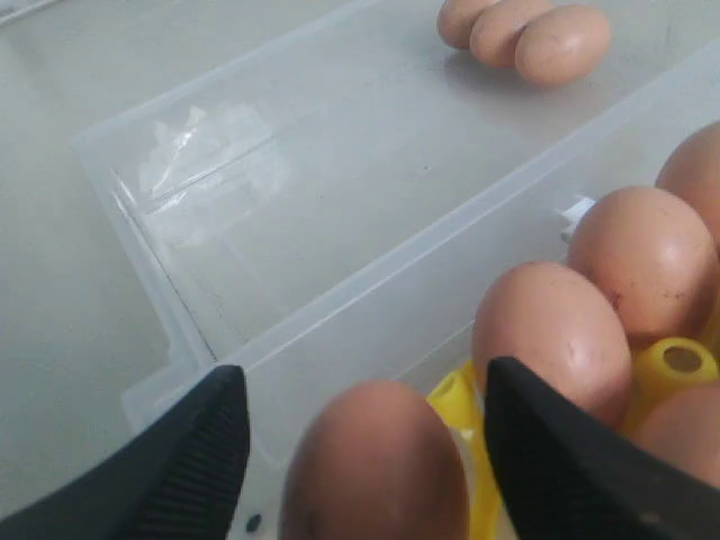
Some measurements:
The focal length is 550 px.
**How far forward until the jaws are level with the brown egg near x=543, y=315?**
30 millimetres

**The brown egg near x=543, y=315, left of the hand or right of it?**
right

